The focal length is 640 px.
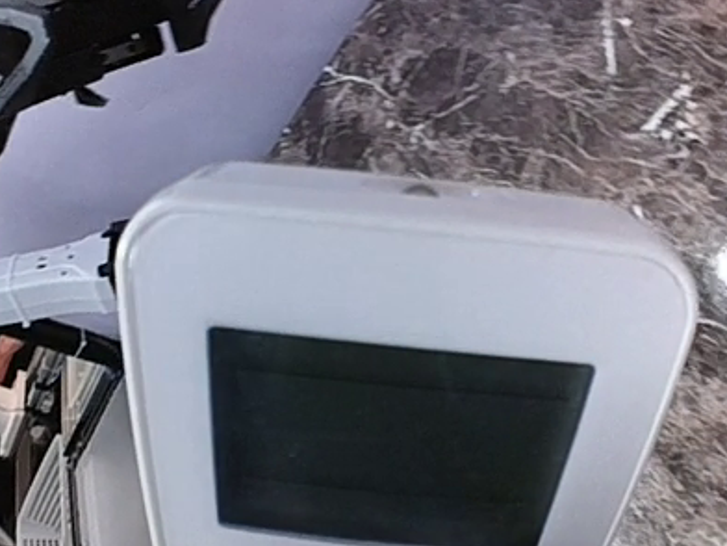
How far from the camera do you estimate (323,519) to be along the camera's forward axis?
66 millimetres

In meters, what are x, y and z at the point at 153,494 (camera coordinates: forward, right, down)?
(0.067, -0.024, 0.025)

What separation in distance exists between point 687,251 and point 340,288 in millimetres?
294

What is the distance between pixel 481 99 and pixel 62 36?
0.297 metres

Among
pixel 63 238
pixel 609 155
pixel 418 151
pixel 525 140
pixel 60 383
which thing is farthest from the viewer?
pixel 60 383

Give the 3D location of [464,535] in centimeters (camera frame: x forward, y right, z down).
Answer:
(6.6, 1.1, 2.9)

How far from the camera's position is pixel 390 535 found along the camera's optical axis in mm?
67

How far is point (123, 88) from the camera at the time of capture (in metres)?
0.665

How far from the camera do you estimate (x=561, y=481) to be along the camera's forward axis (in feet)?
0.206

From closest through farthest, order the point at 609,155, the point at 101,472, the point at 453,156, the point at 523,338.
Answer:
the point at 523,338, the point at 609,155, the point at 453,156, the point at 101,472

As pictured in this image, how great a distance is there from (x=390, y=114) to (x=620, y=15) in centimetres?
23.1

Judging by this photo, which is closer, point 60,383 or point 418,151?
point 418,151

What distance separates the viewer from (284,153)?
68.8 cm

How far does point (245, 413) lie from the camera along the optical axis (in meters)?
0.061

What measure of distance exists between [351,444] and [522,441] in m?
0.017

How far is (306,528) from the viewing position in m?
0.067

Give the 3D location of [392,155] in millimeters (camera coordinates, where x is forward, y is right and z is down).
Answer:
(529, 24, -99)

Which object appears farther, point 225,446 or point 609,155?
point 609,155

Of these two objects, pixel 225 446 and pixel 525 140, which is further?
pixel 525 140

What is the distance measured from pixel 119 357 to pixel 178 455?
32.93 inches

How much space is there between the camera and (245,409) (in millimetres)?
61

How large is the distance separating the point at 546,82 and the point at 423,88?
138 mm

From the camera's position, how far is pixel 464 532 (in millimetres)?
66
